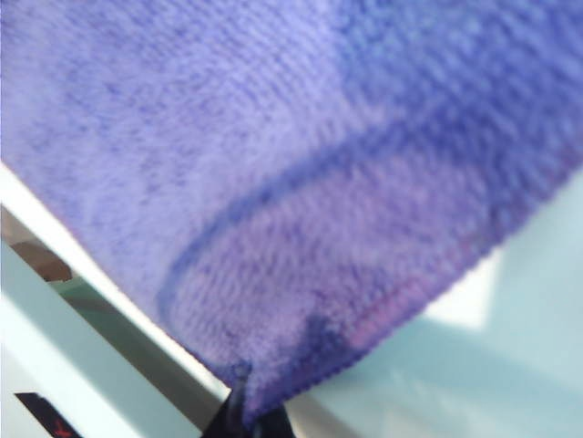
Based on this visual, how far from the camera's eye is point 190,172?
0.302ft

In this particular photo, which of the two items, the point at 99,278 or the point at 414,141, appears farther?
the point at 99,278

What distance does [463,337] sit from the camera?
7.9 centimetres

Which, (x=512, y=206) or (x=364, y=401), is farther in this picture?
(x=364, y=401)

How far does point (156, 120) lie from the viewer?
9.4 cm

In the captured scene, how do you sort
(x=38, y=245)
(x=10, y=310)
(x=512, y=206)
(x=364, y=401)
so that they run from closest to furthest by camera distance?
(x=512, y=206) → (x=364, y=401) → (x=38, y=245) → (x=10, y=310)

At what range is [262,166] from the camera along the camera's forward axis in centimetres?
8.0

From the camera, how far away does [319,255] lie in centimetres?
8.2

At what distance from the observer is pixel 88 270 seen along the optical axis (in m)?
0.140

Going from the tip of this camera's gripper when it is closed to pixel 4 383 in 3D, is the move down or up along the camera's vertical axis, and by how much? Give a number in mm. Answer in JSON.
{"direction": "down", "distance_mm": 57}

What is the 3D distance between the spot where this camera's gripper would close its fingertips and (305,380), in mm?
11

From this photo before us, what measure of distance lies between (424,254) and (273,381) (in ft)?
0.170

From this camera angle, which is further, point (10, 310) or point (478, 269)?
point (10, 310)

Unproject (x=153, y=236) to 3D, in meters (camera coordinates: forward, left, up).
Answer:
(0.105, 0.036, -0.005)

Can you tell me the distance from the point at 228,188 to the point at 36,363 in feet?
0.597

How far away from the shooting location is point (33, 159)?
12.3 centimetres

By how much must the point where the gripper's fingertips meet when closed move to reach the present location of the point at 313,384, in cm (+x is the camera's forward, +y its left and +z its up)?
(0.3, -1.3, -0.2)

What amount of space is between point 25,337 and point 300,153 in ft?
0.664

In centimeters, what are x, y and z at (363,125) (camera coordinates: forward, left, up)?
(6.8, -1.1, 1.5)

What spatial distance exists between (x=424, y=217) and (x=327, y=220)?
1.8cm

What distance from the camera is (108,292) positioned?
0.456ft

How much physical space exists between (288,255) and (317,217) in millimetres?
12

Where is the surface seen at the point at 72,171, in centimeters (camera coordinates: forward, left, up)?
(11.6, 6.2, 1.3)

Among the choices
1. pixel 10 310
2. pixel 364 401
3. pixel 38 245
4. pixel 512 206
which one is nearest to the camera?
pixel 512 206

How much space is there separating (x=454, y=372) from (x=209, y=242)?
0.192 feet

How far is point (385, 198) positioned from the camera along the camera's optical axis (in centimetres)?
7.1

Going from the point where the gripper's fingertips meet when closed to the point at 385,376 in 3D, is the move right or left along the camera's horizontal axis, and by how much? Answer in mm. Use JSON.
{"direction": "right", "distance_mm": 29}
